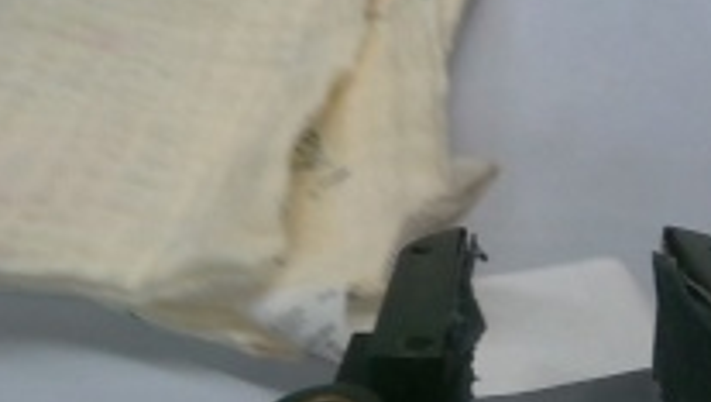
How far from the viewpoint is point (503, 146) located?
18.8 cm

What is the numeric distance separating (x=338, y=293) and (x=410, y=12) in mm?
87

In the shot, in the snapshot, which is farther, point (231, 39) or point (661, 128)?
point (231, 39)

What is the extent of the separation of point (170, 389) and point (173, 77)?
0.09m

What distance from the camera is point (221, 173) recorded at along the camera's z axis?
7.54 inches

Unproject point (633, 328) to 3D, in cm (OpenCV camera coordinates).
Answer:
(5.7, 2.6, 14.4)

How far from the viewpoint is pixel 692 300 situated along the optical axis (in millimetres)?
83

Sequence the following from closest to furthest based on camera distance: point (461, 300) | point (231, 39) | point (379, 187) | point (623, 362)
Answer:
point (461, 300), point (623, 362), point (379, 187), point (231, 39)

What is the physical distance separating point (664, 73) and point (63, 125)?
0.16 metres

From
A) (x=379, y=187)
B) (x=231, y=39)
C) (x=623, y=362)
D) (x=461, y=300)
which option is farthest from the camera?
(x=231, y=39)

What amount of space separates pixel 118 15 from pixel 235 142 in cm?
7.4

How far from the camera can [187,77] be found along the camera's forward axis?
0.735 feet

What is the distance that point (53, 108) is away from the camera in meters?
0.22

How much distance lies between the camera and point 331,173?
0.594ft

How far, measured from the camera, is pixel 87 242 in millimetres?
189

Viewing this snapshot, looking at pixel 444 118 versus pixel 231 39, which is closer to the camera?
pixel 444 118

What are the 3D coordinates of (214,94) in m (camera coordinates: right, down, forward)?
(-0.037, -0.029, 0.217)

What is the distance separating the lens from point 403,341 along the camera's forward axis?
0.08m

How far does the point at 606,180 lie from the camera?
0.573ft

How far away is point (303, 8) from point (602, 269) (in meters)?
0.12

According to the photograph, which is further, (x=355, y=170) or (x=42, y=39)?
(x=42, y=39)

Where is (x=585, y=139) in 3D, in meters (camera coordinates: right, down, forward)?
(0.058, -0.016, 0.183)

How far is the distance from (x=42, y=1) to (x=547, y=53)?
0.16 m
